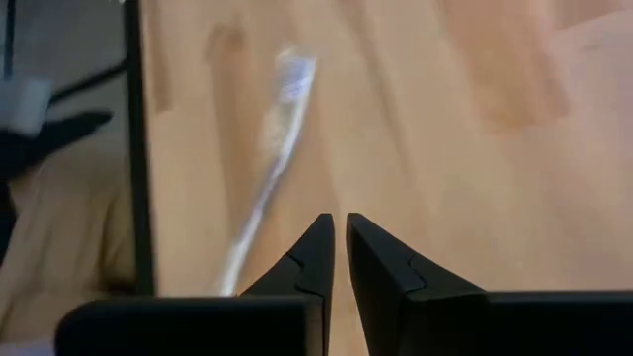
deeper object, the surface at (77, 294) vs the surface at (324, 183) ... The surface at (77, 294).
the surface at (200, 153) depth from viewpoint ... 23 cm.
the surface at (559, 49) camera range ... 17 cm.
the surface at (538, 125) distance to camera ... 17 cm.
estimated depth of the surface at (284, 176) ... 21 cm.
